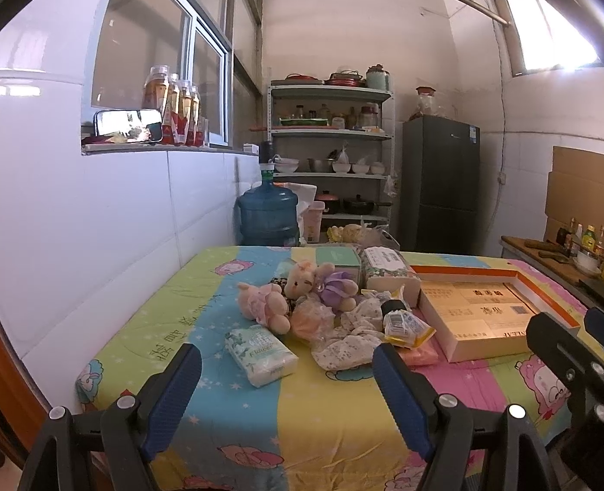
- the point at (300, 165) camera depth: 84.7 inches
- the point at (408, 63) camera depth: 78.3 inches
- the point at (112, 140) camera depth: 12.8 inches
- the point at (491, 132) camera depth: 67.1 inches
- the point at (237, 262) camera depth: 21.9 inches
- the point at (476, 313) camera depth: 13.8 inches
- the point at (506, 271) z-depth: 17.6 inches
